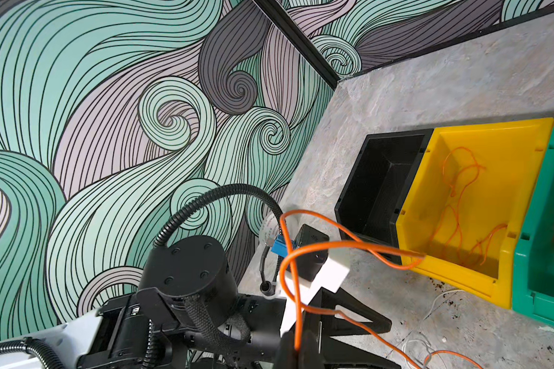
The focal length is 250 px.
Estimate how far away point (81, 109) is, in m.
0.513
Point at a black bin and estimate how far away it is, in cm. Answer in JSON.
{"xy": [371, 200], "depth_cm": 46.1}
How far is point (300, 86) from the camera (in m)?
0.781
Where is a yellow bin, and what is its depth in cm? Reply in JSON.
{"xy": [484, 160], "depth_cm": 33.6}
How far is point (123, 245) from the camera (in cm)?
59.6
